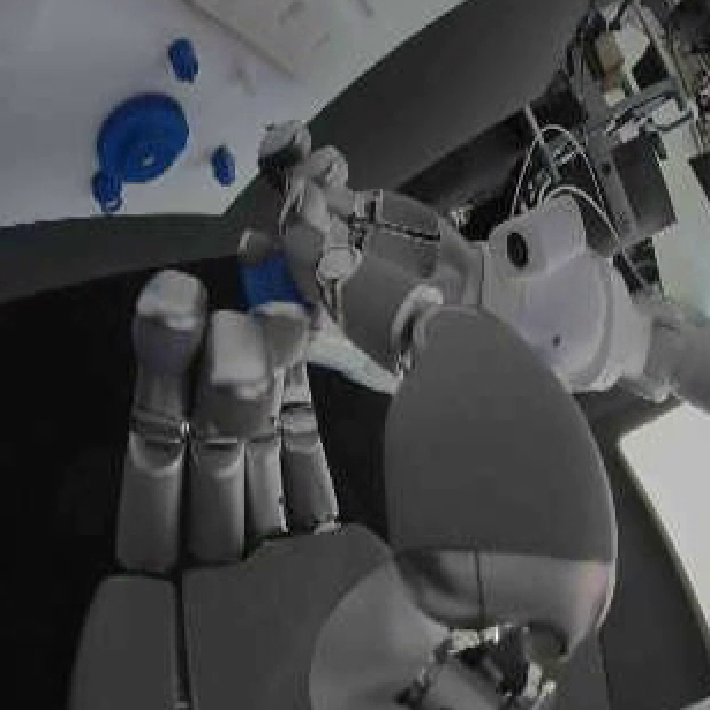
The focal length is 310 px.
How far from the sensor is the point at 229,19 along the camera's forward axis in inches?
4.57

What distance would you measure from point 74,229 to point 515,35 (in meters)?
0.470

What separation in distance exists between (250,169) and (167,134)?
0.437ft

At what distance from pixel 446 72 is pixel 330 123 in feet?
0.474

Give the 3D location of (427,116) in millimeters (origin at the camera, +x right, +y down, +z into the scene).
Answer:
(105, -267, 381)

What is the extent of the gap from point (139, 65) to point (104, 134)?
40mm

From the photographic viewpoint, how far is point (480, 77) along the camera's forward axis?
33.0 centimetres

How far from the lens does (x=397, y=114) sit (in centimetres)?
33.9

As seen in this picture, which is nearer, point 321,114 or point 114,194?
point 114,194

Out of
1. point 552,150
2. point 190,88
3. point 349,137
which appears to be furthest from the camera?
point 552,150

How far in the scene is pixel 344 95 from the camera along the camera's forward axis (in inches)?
9.94

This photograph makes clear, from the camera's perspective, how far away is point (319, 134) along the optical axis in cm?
29.7

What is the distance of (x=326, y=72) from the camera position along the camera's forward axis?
0.673 ft

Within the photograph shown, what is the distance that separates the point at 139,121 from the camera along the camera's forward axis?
13.1cm

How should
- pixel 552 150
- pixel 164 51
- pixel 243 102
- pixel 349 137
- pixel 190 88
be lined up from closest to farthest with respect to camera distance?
pixel 164 51, pixel 190 88, pixel 243 102, pixel 349 137, pixel 552 150

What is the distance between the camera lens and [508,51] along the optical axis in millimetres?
288

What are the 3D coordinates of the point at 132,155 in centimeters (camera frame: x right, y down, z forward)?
(-13.3, -9.7, 14.2)

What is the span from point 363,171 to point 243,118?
11.51 inches

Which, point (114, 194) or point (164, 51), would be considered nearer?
point (164, 51)

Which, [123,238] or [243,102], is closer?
[243,102]

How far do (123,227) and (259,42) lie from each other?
0.187 m

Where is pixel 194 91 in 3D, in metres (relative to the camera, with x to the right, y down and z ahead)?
(-0.100, -0.134, 0.153)

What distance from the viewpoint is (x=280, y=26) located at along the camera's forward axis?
138 mm
